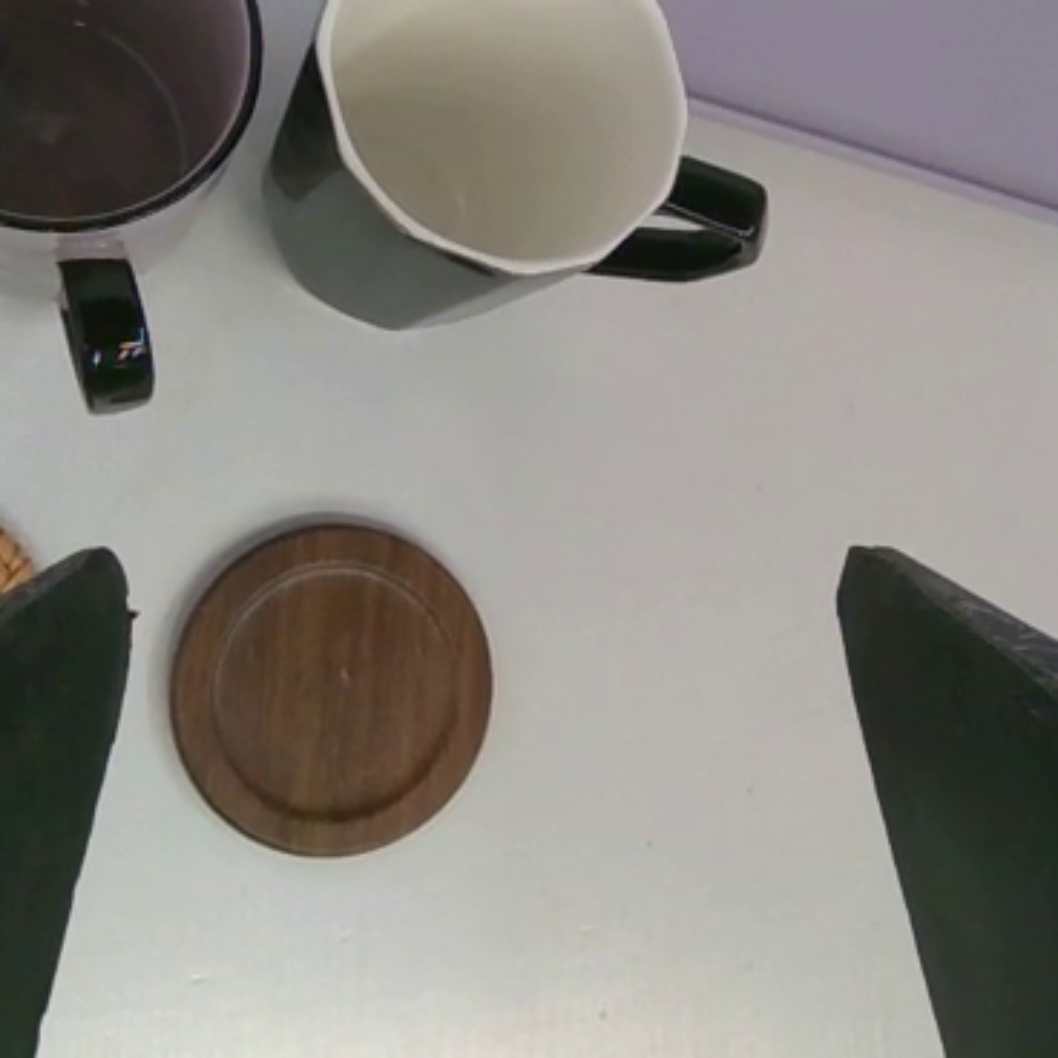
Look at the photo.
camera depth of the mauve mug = 32.9 centimeters
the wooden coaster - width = 8.9 centimeters
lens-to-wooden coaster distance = 33.9 centimeters
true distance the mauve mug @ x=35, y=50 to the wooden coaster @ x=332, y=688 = 19.0 centimeters
